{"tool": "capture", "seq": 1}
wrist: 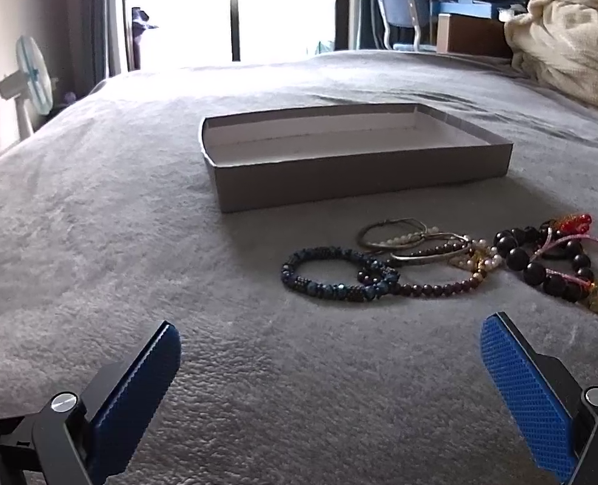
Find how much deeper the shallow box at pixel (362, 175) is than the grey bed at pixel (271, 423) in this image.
167 millimeters more distance.
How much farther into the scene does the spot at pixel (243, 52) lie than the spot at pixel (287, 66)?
The spot at pixel (243, 52) sits 1594 millimeters further back.
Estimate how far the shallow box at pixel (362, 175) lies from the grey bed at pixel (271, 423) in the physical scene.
They're about 215 millimeters apart.
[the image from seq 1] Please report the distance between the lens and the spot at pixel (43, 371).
That's 135 millimeters.
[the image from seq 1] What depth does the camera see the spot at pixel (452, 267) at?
It's about 214 millimeters away.
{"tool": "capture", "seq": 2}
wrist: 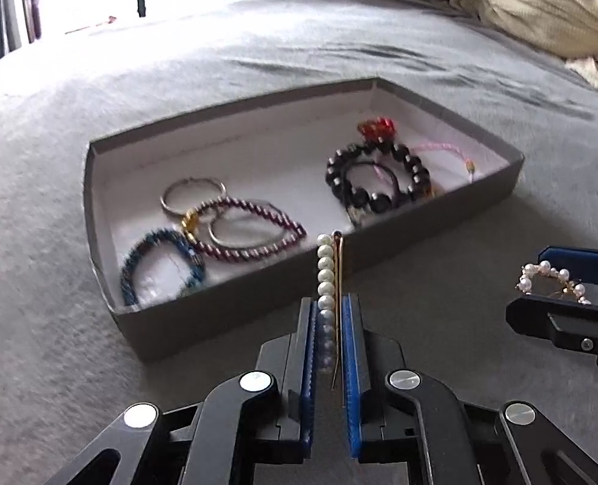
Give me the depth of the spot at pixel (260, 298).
Depth: 173 millimeters.
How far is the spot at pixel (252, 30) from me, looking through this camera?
Depth: 664 millimeters.
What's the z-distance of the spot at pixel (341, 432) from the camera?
The camera is 139 millimeters from the spot at pixel (341, 432).
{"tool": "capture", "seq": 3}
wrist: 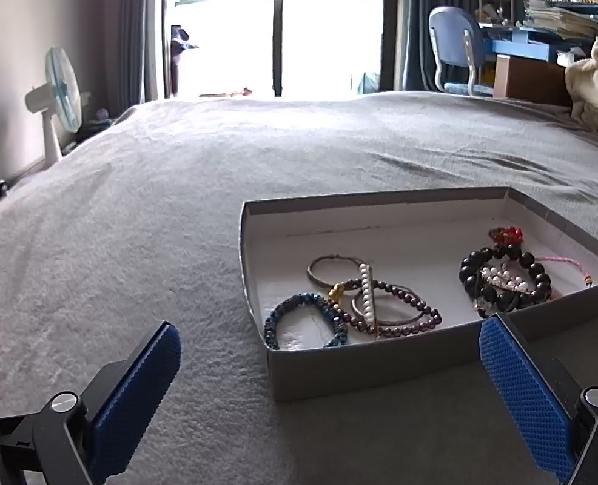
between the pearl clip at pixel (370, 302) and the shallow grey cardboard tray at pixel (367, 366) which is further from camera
That would be the pearl clip.
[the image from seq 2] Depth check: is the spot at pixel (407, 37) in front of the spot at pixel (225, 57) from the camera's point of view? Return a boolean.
False
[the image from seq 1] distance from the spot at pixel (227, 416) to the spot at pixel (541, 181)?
Best guess: 376 millimeters.
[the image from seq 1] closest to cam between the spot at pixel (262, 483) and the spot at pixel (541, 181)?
The spot at pixel (262, 483), by the look of it.
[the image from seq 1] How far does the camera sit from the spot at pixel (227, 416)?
About 128 millimeters.
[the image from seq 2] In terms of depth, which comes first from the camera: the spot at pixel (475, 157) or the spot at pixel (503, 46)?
The spot at pixel (475, 157), it seems.
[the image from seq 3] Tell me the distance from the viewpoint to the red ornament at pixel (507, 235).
The red ornament at pixel (507, 235) sits about 315 millimeters away.
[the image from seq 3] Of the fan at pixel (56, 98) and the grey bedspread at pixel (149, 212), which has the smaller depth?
The grey bedspread is in front.
